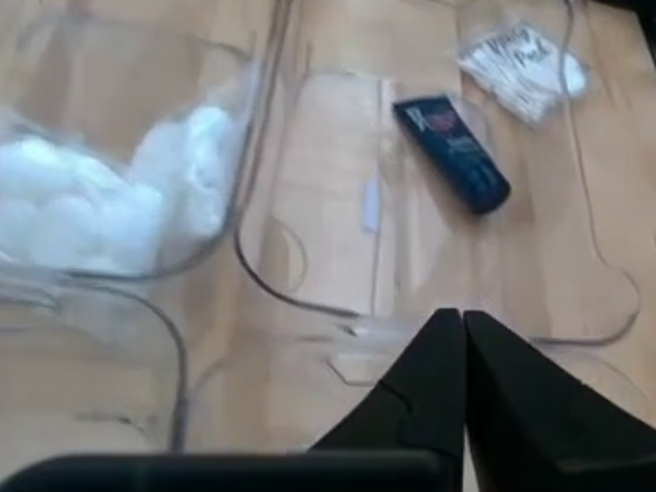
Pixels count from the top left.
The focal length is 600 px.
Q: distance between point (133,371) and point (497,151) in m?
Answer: approximately 0.275 m
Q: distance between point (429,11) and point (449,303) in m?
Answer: approximately 0.269 m
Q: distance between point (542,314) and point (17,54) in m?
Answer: approximately 0.359 m
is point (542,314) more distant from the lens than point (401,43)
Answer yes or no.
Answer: no
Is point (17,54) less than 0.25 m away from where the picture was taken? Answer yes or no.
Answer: no
